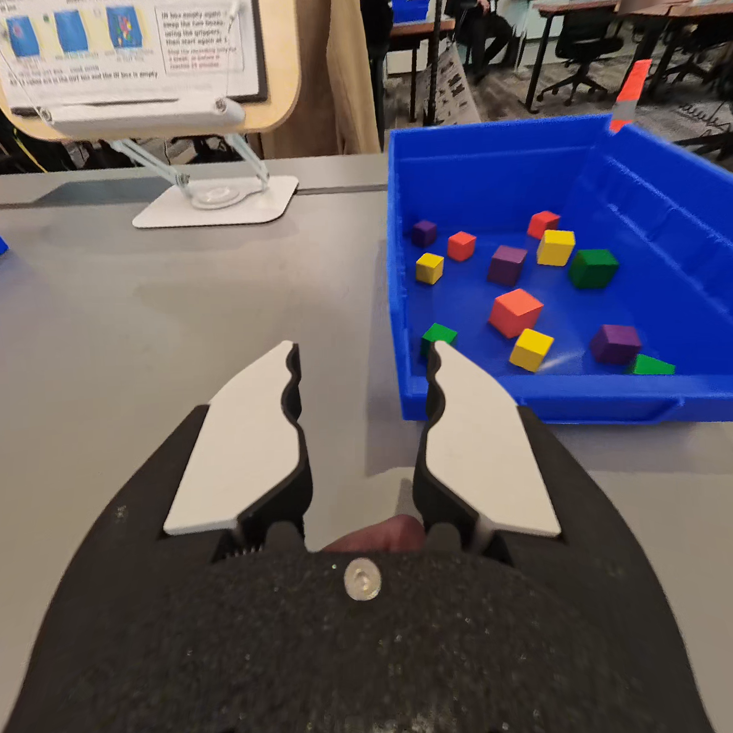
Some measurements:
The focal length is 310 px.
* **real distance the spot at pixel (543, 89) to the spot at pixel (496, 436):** 5.03 m
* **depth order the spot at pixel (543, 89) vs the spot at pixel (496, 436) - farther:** the spot at pixel (543, 89)
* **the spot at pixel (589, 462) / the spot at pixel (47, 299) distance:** 0.53 m
